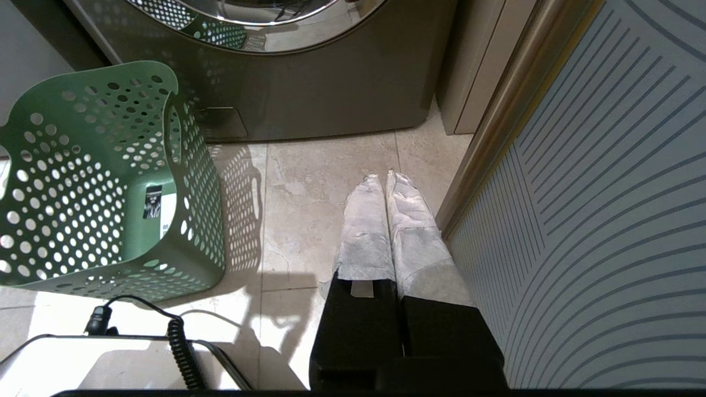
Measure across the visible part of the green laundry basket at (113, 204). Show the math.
Actual span ≈ 40.6 cm
Endpoints: (113, 66), (113, 296)
Span in pixels = 296 - 66 = 230 px
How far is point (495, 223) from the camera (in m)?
0.434
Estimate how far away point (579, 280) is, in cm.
29.2
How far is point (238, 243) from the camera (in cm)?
80.2
